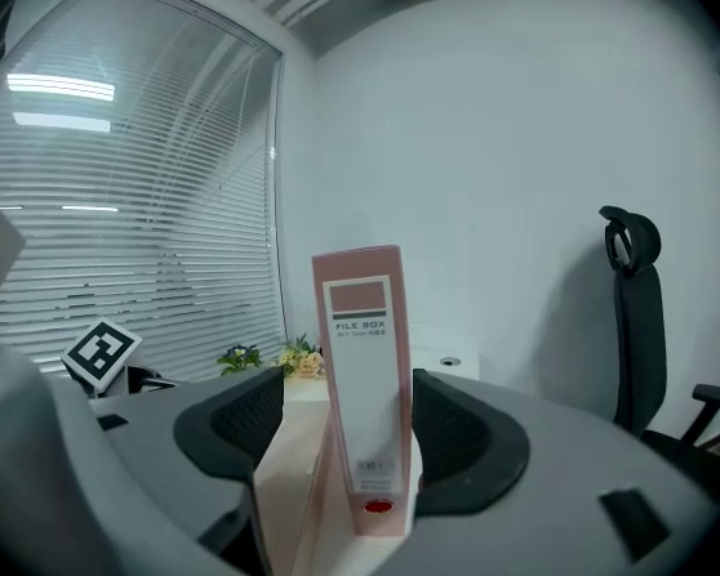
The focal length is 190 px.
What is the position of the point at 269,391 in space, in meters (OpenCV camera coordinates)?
(-0.039, 0.046, 0.076)

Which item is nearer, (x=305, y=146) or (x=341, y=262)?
(x=341, y=262)

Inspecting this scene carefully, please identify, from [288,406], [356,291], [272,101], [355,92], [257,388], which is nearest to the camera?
[257,388]

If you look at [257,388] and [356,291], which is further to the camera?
[356,291]

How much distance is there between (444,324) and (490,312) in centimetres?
16.6

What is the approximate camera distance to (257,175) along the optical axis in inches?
24.79

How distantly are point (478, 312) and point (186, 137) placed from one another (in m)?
1.124

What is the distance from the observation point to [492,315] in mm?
598

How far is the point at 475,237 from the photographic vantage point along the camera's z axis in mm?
602

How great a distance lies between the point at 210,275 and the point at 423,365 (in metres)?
0.720

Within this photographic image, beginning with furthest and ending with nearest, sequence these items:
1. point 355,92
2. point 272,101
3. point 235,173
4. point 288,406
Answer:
1. point 355,92
2. point 272,101
3. point 235,173
4. point 288,406

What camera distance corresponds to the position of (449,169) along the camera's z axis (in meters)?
0.609

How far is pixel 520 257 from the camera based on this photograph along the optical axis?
537 mm

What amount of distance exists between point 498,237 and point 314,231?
72.2cm

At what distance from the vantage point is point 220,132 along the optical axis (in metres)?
0.467

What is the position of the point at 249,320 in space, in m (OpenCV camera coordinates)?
(-0.371, 0.114, 0.601)

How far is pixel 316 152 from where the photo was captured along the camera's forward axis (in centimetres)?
86.3

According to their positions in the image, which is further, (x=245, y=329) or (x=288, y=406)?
(x=245, y=329)

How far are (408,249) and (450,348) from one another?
0.400 m

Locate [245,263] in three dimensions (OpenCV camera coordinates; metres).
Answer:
(-0.390, -0.080, 0.600)

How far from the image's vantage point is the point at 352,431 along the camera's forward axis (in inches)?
4.27

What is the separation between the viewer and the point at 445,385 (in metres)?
0.070

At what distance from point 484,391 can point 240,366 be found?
0.558 m
